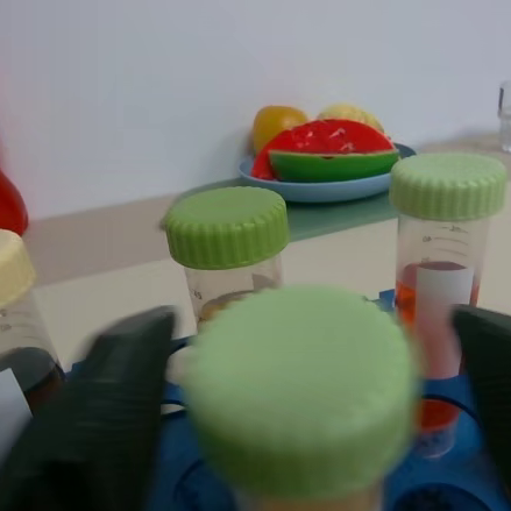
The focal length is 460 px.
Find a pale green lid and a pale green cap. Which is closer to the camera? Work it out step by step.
Pale green lid: pixel (302, 384), depth ≈ 6.4 cm
Pale green cap: pixel (439, 186), depth ≈ 13.0 cm
Comparison: 6.4 < 13.0
Closer: pale green lid
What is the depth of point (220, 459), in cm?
6.7
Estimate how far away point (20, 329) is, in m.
0.123
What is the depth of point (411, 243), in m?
0.143
